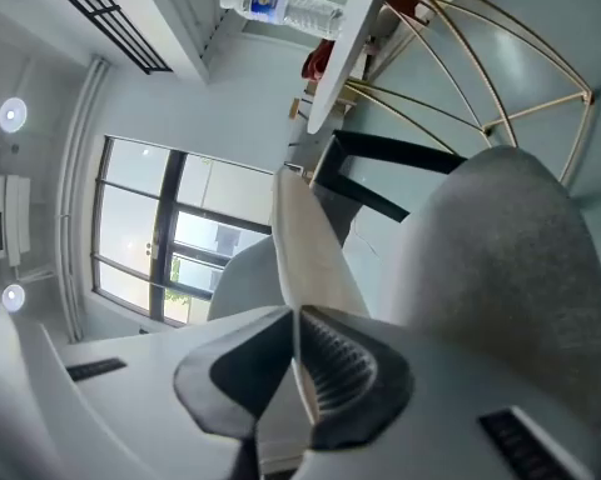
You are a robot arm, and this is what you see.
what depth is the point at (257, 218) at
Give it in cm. Maybe 322.2 cm.
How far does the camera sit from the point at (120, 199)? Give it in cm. It's 277.2 cm away.
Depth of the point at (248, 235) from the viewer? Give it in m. Estimated at 3.261 m.
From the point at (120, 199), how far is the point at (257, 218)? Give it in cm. Just about 278.0 cm.
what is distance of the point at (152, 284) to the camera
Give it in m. The depth is 3.151 m.
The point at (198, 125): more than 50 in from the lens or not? yes
